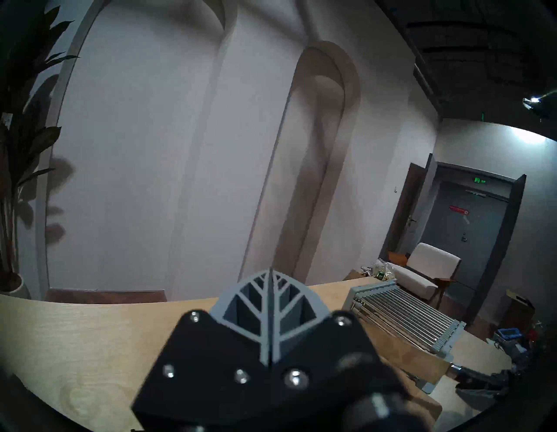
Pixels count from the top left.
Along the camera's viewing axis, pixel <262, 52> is 1.23m out.
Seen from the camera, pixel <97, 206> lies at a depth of 1.14m.
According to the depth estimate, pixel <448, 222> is 4.76m from the camera.
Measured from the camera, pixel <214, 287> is 1.57m away.
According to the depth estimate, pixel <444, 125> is 3.45m from the camera.
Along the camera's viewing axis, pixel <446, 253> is 2.31m out.
